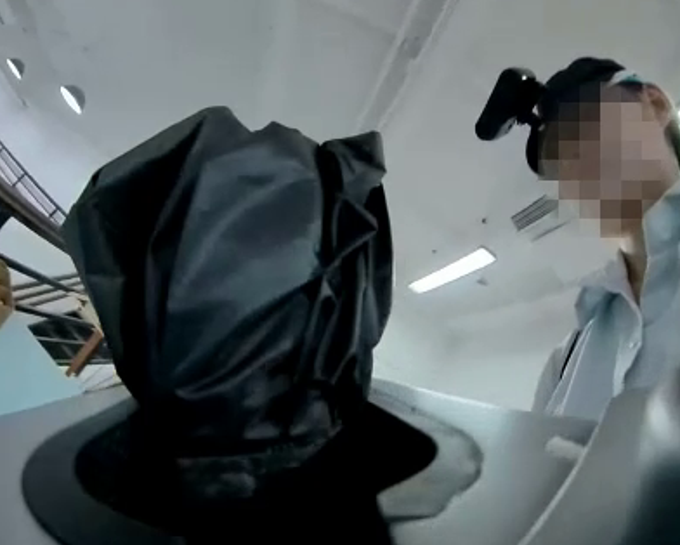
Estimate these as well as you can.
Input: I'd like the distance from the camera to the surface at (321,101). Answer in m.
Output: 2.58m
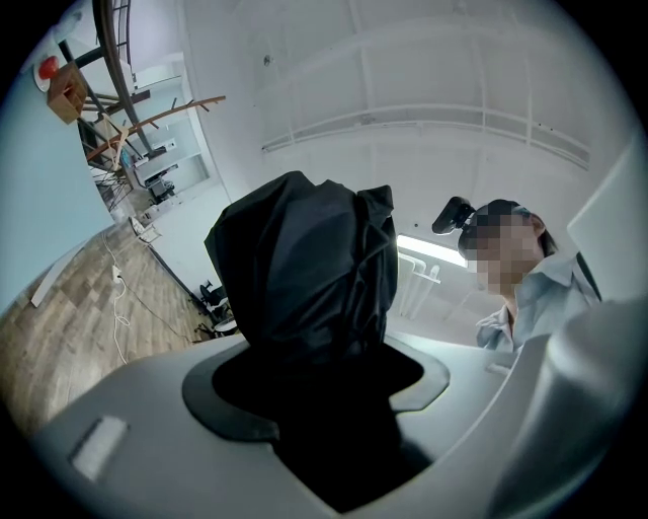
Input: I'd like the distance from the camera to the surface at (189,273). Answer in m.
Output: 2.96m
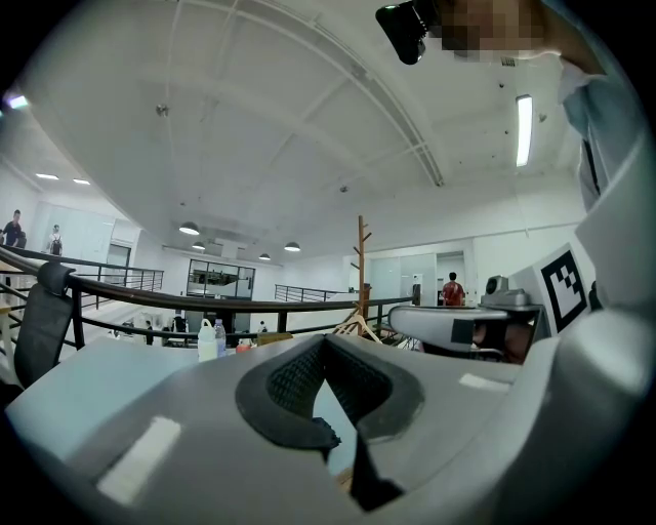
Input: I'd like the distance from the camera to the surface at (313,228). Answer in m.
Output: 5.92m
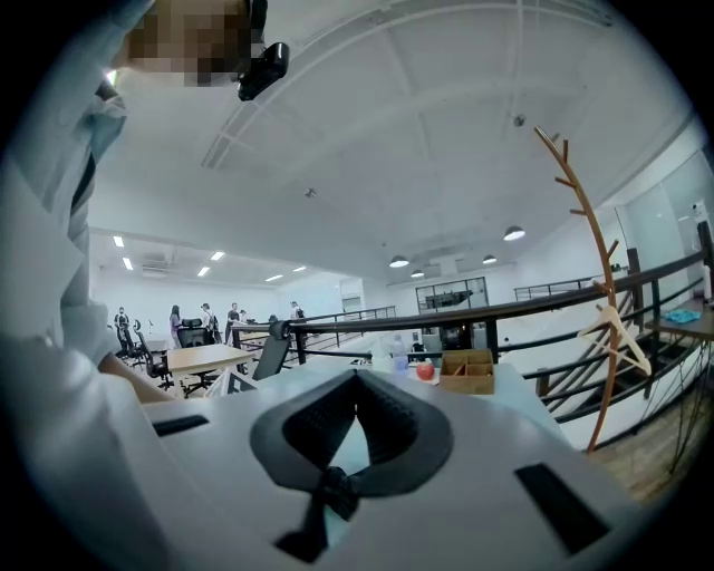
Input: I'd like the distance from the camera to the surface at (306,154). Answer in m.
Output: 2.31m
